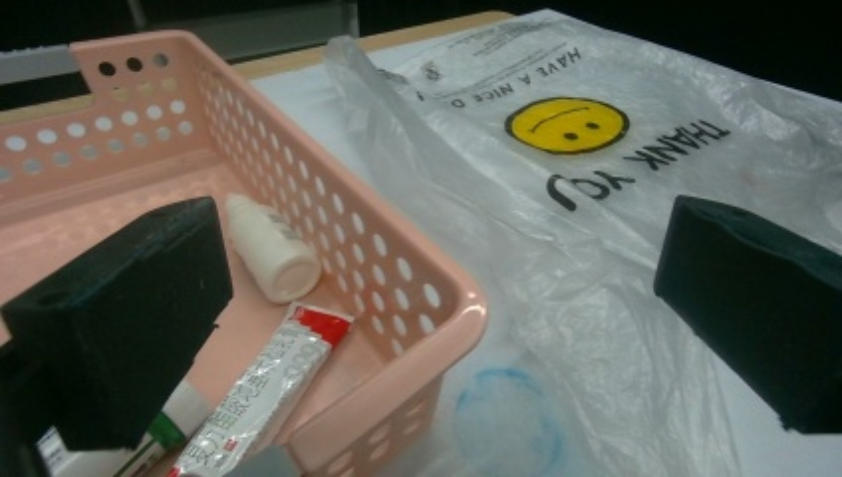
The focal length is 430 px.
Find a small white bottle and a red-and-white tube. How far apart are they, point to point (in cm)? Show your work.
Small white bottle: at (269, 253), depth ≈ 20.8 cm
Red-and-white tube: at (269, 388), depth ≈ 17.3 cm
Gap in the image plane ≈ 5.5 cm
Depth gap = 20.8 - 17.3 = 3.5 cm
Total distance = √(gap in the image plane² + depth gap²) = √(5.5² + 3.5²) = 6.5 cm
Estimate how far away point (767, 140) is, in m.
0.367
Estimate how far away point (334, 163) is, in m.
0.173
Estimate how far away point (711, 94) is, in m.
0.416
